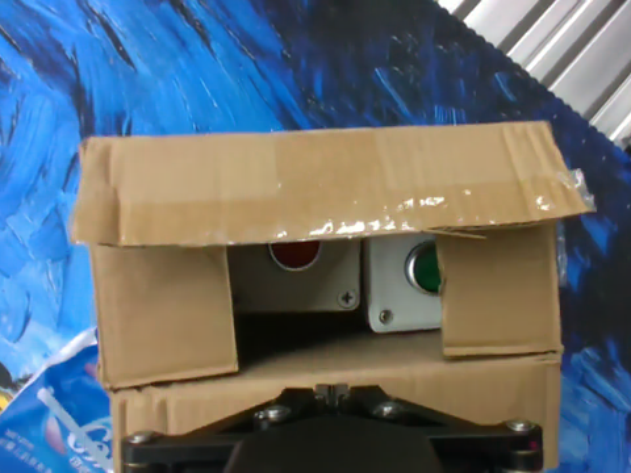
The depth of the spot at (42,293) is 38.6 centimeters.
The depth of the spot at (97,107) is 39.5 centimeters.
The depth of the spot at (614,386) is 40.9 centimeters.
